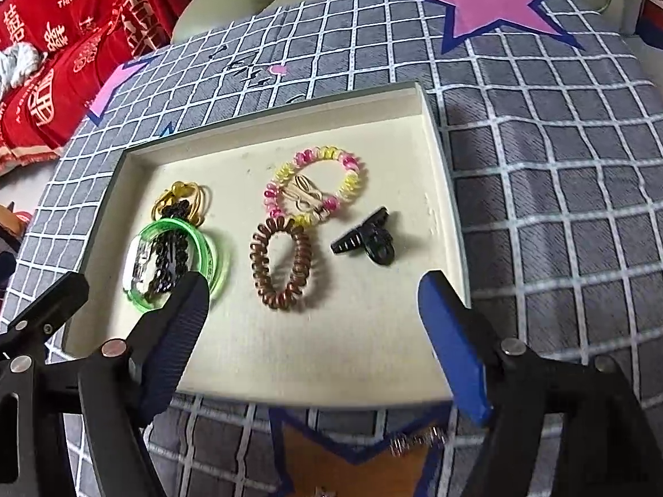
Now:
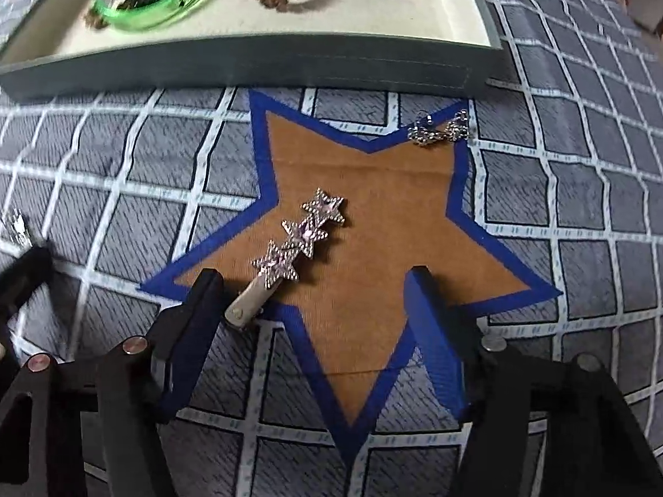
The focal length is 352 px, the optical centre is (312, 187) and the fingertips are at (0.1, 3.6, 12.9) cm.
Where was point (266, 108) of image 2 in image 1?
[281, 419]
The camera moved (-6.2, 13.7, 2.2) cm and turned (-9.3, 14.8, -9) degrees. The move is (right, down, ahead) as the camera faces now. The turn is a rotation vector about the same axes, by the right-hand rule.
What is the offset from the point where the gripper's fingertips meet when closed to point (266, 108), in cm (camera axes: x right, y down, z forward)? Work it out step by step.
Same point in image 1: (281, 419)
Lens distortion: too large to triangulate
Estimated depth ≈ 15.8 cm
Right of the camera = (x - centre x) × depth / focal length = (266 - 312) × 15.8 / 352 = -2.1 cm
Down from the camera = (y - centre y) × depth / focal length = (108 - 187) × 15.8 / 352 = -3.5 cm
From the fingertips = (right, down, depth) - fingertips = (-2.1, -3.5, 15.8) - (0.1, 3.6, 12.9) = (-2.2, -7.1, 2.9) cm
Would the fingertips close on that exact spot? no
